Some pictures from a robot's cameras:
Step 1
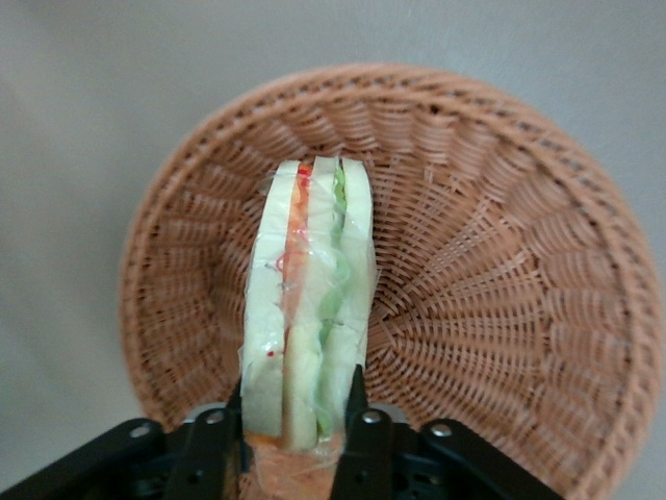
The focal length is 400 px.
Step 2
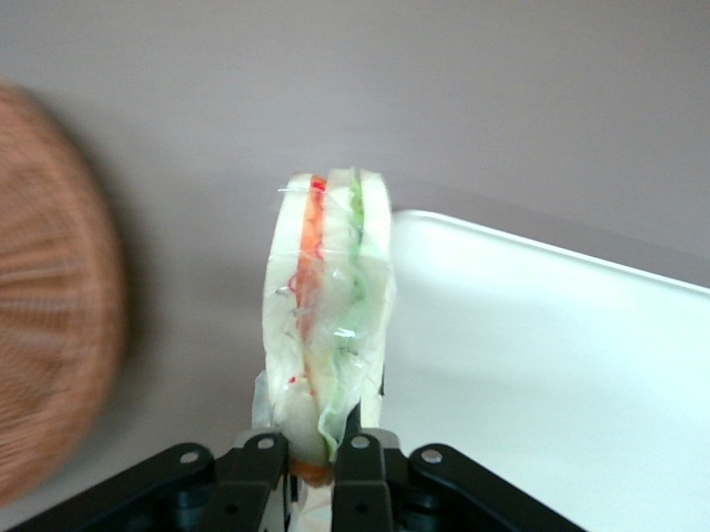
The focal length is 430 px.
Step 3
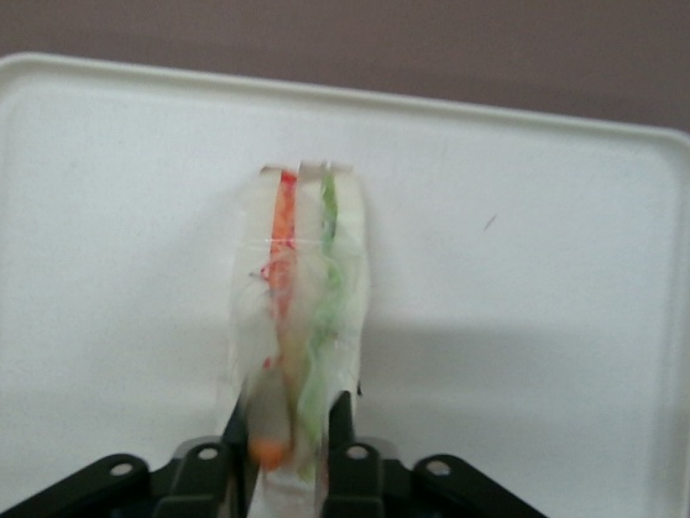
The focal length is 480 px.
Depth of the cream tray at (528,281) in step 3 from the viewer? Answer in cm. 25.5 cm
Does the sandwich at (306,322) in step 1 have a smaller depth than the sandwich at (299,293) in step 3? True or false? true
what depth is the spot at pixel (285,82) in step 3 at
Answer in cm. 24.4 cm
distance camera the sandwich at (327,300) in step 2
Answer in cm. 13.3 cm
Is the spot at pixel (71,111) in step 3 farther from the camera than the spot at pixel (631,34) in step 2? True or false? false
